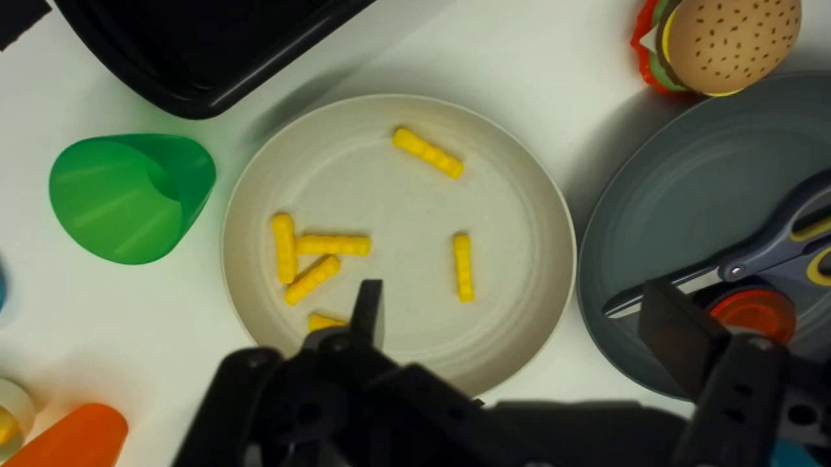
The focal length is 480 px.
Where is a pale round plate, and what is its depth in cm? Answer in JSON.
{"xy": [330, 174], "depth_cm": 34.2}
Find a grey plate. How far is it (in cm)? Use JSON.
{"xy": [696, 190], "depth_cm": 33.8}
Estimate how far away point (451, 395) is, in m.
0.09
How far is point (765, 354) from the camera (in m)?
0.11
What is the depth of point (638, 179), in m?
0.33
